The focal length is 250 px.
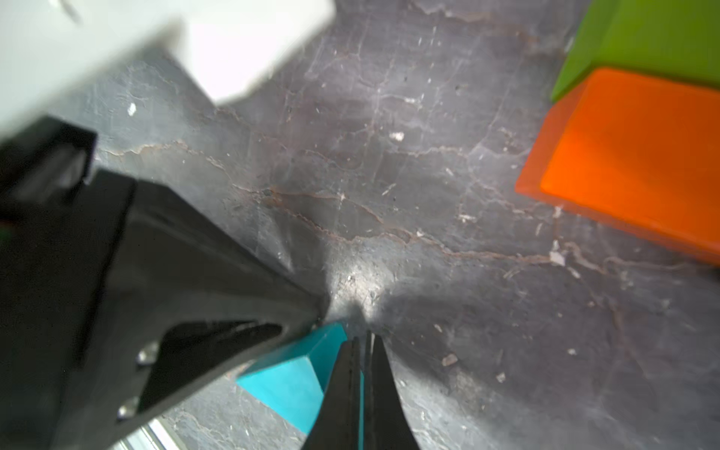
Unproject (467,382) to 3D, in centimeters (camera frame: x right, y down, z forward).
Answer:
(4.6, 6.3, 10.4)

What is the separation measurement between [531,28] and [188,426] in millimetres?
262

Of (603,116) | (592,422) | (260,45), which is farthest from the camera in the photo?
(260,45)

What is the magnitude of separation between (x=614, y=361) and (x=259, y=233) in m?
0.153

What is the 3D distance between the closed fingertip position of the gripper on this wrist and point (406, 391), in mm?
33

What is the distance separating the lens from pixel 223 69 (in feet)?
0.446

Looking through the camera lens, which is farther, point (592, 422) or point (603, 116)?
point (592, 422)

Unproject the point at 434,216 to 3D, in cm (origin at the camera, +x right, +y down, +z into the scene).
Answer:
(3.3, -0.1, 10.4)

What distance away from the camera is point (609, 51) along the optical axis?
0.061 m

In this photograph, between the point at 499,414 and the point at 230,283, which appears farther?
the point at 499,414

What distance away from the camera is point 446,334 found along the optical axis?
10.5 centimetres

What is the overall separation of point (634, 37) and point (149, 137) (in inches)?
8.65

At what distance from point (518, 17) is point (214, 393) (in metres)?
0.227

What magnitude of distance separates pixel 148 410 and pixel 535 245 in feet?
0.453

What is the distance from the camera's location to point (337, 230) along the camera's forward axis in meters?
0.119

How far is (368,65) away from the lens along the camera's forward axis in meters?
0.109

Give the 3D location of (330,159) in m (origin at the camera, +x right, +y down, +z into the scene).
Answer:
(-0.011, -0.026, 0.118)

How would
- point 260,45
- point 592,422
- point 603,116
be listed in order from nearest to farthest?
point 603,116
point 592,422
point 260,45

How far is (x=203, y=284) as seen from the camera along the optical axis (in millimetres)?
70

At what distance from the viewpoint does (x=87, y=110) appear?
179 mm

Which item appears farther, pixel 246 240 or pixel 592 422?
pixel 246 240

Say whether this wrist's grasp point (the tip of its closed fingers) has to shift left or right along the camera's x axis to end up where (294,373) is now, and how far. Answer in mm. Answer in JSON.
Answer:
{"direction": "left", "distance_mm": 29}

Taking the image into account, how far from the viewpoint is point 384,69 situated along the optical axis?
107 mm

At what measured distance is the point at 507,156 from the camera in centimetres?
9.4

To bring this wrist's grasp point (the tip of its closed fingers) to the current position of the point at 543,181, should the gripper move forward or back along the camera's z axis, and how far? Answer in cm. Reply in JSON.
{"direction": "back", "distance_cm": 2.6}

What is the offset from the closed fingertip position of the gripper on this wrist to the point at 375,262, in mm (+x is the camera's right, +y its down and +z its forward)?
(4, -33, 19)

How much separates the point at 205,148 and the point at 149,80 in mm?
61
